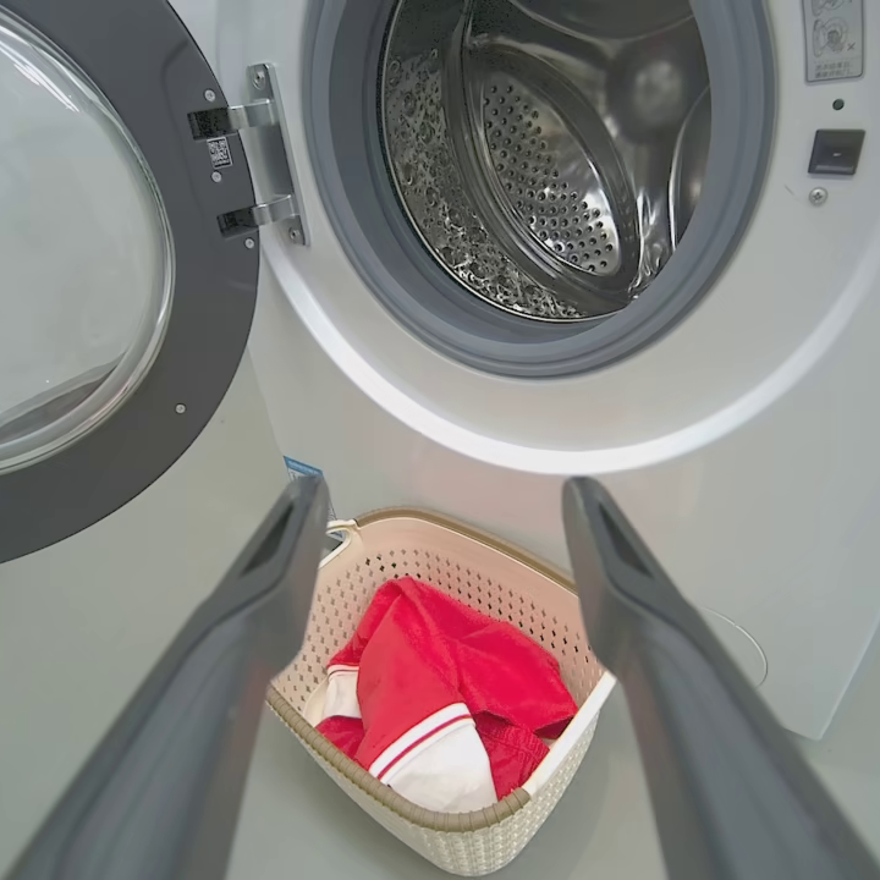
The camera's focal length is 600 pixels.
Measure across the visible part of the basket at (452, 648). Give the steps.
Actual span ≈ 24.1 cm
Endpoints: (370, 814), (505, 544)
Span in the image = √((505 − 370)² + (814 − 544)²) = 302 px
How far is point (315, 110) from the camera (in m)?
0.440
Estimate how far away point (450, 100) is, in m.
0.723
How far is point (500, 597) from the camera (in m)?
0.553
